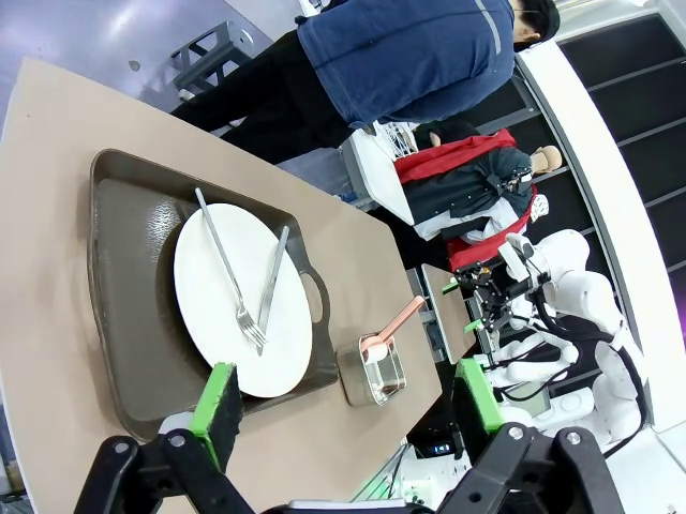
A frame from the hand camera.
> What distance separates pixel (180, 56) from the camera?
approximately 1.780m
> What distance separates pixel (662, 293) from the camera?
approximately 3.370m
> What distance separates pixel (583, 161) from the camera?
approximately 3.920m
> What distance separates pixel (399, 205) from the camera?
approximately 1.672m
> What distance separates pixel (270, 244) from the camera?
approximately 0.568m
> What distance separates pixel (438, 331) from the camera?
approximately 2.104m
